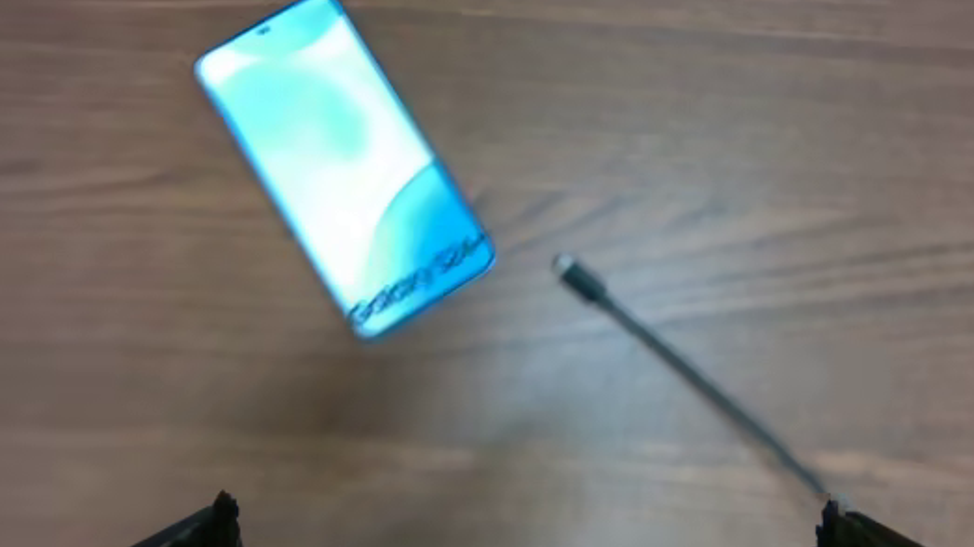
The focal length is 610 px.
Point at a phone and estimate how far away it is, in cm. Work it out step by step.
Position in the image: (341, 162)
Opposite edges: (258, 23), (433, 302)
Apparent size = sqrt((433 - 258)**2 + (302 - 23)**2) = 329 px
Real size ~ 15.7 cm
Depth = focal length * real size / apparent size = 610 * 15.7 / 329 = 29.1 cm
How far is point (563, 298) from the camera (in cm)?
29.4
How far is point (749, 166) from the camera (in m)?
0.30
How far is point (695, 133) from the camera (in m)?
0.30
